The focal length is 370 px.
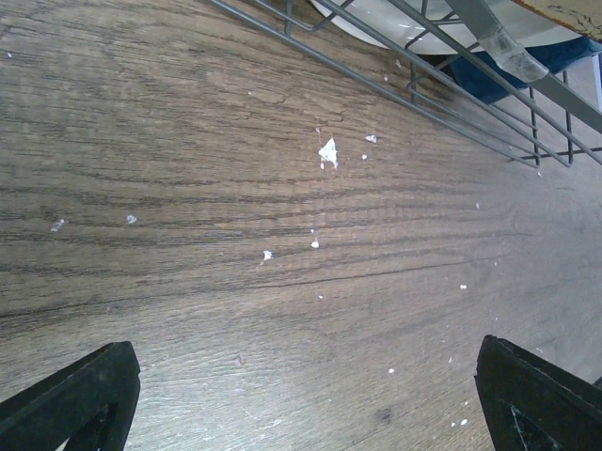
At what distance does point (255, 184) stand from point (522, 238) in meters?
0.32

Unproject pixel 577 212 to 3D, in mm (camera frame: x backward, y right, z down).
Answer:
(-493, 368, -22)

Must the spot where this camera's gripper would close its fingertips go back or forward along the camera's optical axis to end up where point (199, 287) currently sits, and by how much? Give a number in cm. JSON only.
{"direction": "forward", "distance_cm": 7.5}

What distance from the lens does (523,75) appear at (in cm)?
16.6

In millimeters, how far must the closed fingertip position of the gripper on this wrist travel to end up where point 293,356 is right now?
107

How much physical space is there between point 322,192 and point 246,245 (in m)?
0.06

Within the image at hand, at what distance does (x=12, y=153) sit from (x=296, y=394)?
0.17 metres

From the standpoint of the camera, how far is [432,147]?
0.977 ft

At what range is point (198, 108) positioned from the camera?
0.587 ft

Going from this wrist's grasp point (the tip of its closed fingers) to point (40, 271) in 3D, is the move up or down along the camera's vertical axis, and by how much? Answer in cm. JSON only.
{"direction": "up", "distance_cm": 1.9}

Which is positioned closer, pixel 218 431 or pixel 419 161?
pixel 218 431

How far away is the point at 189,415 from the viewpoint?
0.527ft

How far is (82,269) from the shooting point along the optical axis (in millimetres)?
142

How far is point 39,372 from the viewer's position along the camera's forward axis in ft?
0.43

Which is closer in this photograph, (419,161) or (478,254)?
(419,161)

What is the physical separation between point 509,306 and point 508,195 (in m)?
0.11

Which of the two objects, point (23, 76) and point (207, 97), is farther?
point (207, 97)

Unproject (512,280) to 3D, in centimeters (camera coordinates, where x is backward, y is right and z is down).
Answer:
(-35.7, 20.2, 5.1)

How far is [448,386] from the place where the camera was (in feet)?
0.91

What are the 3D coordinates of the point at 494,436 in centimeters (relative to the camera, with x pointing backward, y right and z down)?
(-8.5, 4.4, 4.9)

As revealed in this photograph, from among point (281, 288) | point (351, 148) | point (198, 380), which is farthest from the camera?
point (351, 148)

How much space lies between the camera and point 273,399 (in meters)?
0.19

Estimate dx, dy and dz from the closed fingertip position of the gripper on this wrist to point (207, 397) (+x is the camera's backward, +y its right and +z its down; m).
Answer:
(-0.071, -0.045, 0.042)

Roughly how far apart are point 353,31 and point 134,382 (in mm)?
242

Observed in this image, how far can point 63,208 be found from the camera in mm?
141

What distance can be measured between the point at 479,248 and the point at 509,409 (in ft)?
0.88

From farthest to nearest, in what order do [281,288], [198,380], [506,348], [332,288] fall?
[332,288] > [281,288] > [198,380] > [506,348]
